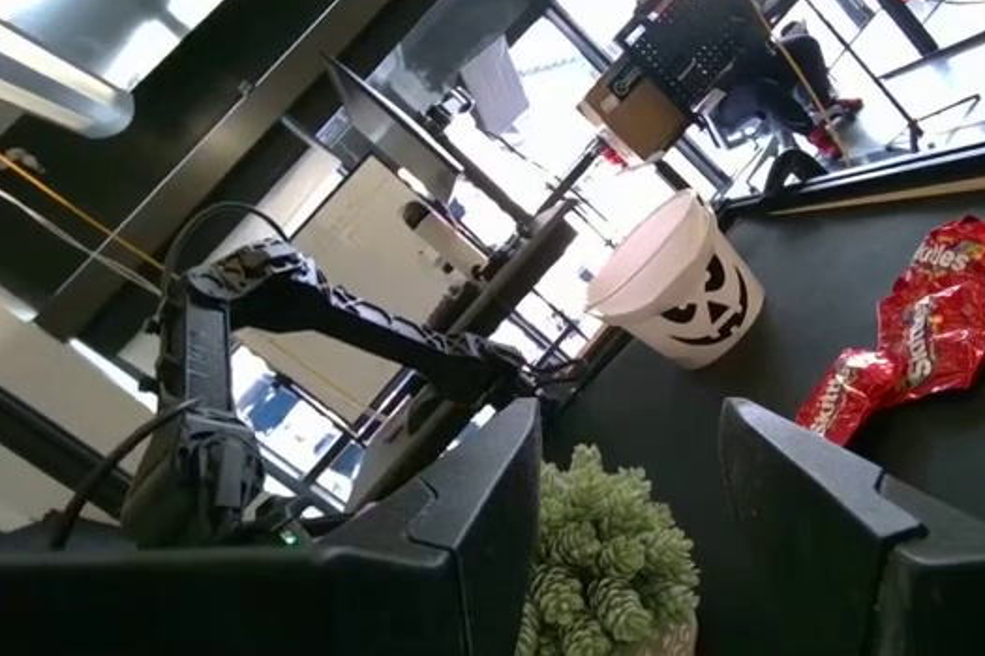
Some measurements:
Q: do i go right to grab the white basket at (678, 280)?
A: yes
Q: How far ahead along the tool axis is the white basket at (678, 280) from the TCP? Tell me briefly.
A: 39.8 cm ahead.
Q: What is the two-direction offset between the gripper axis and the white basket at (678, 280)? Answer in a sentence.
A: The gripper should go 7.1 cm to the right and 9.4 cm down.
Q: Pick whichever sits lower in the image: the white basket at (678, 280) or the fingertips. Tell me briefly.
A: The fingertips are lower in the image.
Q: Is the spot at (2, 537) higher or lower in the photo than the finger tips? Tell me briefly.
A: The spot at (2, 537) is lower in the photo.
